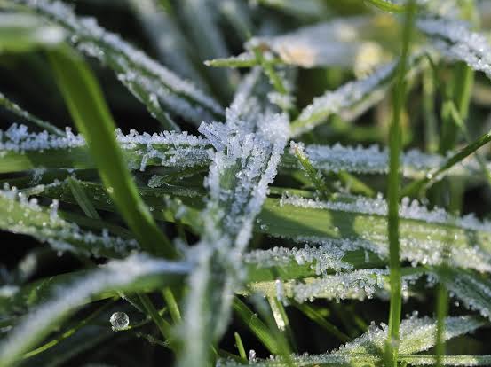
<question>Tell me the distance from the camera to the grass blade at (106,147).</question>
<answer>10.0 cm.</answer>
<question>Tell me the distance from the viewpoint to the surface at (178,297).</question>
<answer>10.5 cm.</answer>
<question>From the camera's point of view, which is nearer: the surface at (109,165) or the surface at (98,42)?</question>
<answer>The surface at (109,165).</answer>
